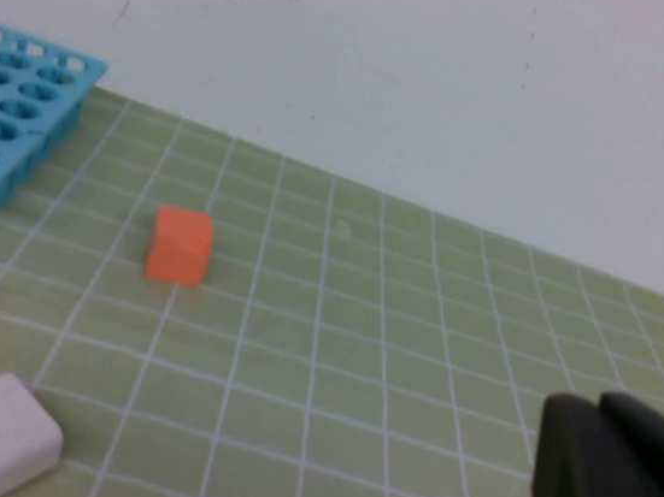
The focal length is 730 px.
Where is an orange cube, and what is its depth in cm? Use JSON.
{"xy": [181, 244], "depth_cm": 46.8}
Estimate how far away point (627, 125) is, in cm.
63.2
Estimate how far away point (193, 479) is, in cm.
36.6
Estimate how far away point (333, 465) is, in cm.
40.4
